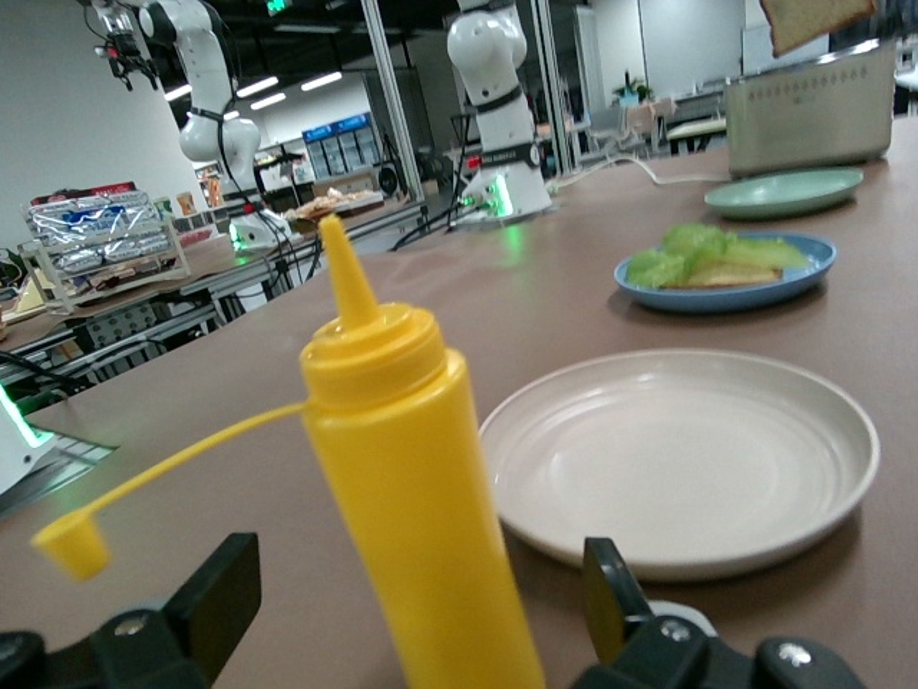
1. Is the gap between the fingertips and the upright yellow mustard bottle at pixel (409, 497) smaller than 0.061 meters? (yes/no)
Yes.
